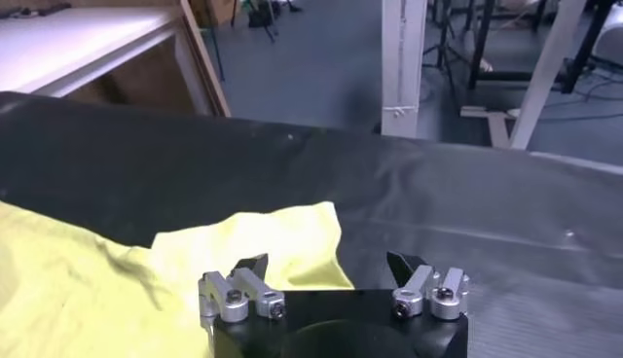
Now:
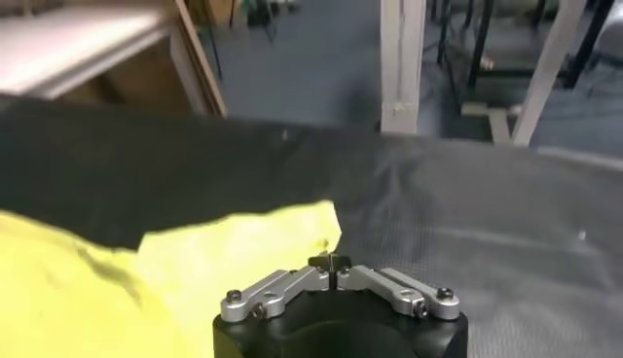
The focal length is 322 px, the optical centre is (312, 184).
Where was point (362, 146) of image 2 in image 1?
[364, 148]
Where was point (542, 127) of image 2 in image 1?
[541, 131]
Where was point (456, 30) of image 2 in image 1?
[456, 32]
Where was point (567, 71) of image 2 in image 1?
[565, 75]
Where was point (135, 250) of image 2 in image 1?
[146, 246]
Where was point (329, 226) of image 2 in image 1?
[330, 226]
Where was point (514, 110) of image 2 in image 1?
[512, 113]
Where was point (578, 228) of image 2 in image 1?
[568, 228]
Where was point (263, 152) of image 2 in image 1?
[268, 153]
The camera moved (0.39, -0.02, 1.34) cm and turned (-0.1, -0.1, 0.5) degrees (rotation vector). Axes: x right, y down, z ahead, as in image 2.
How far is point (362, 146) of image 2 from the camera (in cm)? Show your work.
In image 1: (364, 148)
Lens distortion: small
Without the rotation = (364, 148) rotated by (0.1, 0.1, -0.5) degrees = (364, 147)
Parallax in x = 364 - 362 = 2 px, too small to triangulate
Depth ~ 34.2 cm
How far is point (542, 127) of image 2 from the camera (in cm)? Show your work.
In image 1: (541, 131)
Lens distortion: small
Without the rotation = (541, 131) rotated by (0.1, 0.1, -0.5) degrees = (541, 128)
Parallax in x = 541 - 542 = -1 px, too small to triangulate
Depth ~ 158.8 cm
